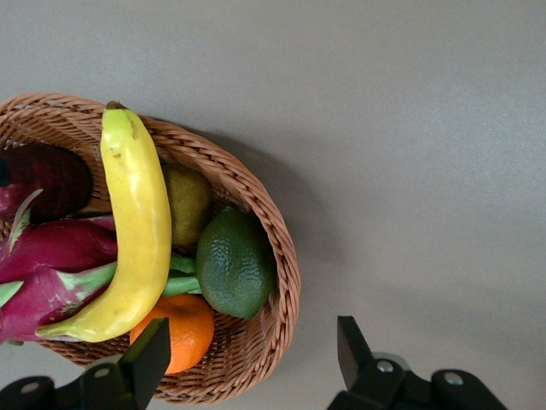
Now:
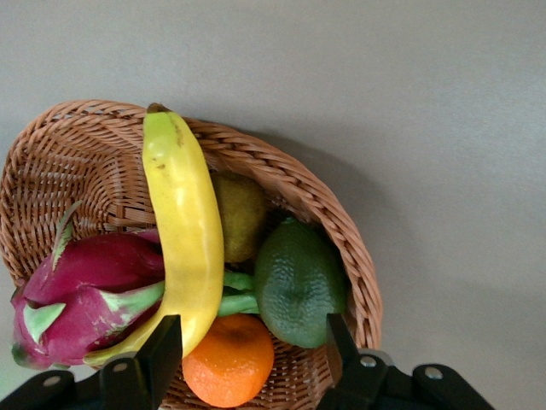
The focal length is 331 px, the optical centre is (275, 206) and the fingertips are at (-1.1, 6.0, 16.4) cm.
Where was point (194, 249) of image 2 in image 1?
[144, 229]
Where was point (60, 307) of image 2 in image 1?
[18, 285]
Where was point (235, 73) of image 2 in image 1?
[188, 78]
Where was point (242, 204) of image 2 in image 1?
[187, 193]
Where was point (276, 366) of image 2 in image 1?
[217, 341]
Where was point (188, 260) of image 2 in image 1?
[138, 237]
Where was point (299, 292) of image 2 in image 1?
[232, 267]
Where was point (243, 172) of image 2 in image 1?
[191, 166]
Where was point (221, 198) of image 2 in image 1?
[170, 186]
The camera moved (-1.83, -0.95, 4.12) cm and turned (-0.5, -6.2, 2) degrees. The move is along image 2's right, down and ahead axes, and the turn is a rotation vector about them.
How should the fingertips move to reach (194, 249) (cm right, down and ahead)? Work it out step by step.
Match in image 1: (144, 229)
Lens distortion: small
Without the rotation = (144, 229) rotated by (0.5, 6.2, -2) degrees = (185, 229)
Shift in y = 229 - 249 = -20 px
Pixels from centre = 229 - 206 = 23 px
Depth = (focal length · move down - pixels from centre · move ahead) / shift = (331 · (-0.95) - 23 · 4.12) / (-20) = (-314.45 - 94.76) / (-20) = -409.21 / (-20) = 20.5 cm
Right of the camera = (x - centre x) · depth / focal length = (194 - 275) · 20.5 / 331 = -5.0 cm
Down from the camera = (y - centre y) · depth / focal length = (249 - 206) · 20.5 / 331 = 2.7 cm
From the fingertips = (right, down, depth) - fingertips = (-5.0, 2.7, 20.5) - (-1.1, 6.0, 16.4) = (-3.9, -3.3, 4.1) cm
Between the fingers? no
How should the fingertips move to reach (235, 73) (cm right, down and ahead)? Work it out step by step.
Match in image 1: (188, 78)
Lens distortion: small
Without the rotation = (188, 78) rotated by (0.5, 6.2, -2) degrees = (221, 80)
Shift in x = 221 - 235 = -14 px
Pixels from centre = 221 - 275 = -54 px
Depth = (focal length · move right - pixels from centre · move ahead) / shift = (331 · (-1.83) - (-54) · 4.12) / (-14) = (-605.73 - (-222.48)) / (-14) = -383.25 / (-14) = 27.4 cm
Right of the camera = (x - centre x) · depth / focal length = (235 - 275) · 27.4 / 331 = -3.3 cm
Down from the camera = (y - centre y) · depth / focal length = (73 - 206) · 27.4 / 331 = -11.0 cm
From the fingertips = (right, down, depth) - fingertips = (-3.3, -11.0, 27.4) - (-1.1, 6.0, 16.4) = (-2.2, -17.0, 11.0) cm
Between the fingers? no
